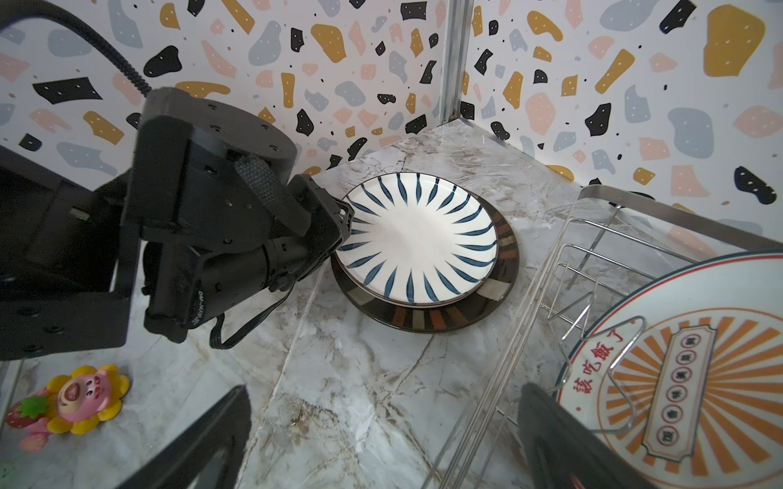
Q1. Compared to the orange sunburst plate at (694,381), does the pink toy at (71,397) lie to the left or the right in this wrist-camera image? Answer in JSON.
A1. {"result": "left"}

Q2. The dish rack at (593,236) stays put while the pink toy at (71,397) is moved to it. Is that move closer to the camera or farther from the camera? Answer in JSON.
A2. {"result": "farther"}

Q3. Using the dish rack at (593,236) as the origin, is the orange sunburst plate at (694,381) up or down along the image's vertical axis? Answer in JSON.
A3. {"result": "down"}

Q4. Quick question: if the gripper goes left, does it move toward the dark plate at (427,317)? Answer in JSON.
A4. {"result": false}

